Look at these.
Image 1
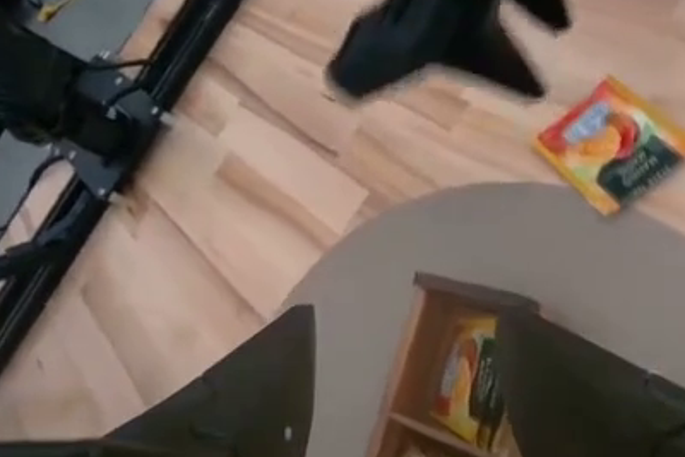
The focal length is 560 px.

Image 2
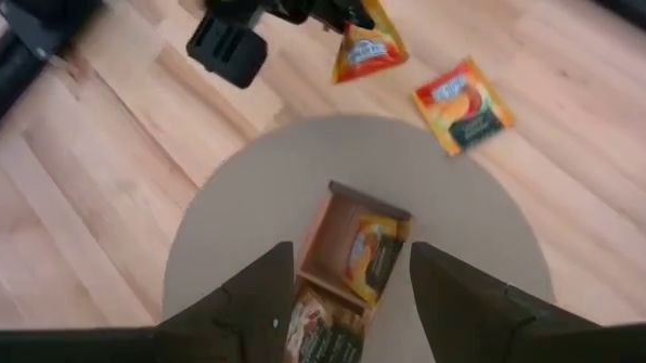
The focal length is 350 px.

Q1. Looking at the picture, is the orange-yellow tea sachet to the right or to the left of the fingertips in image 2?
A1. right

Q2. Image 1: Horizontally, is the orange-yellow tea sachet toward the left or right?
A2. right

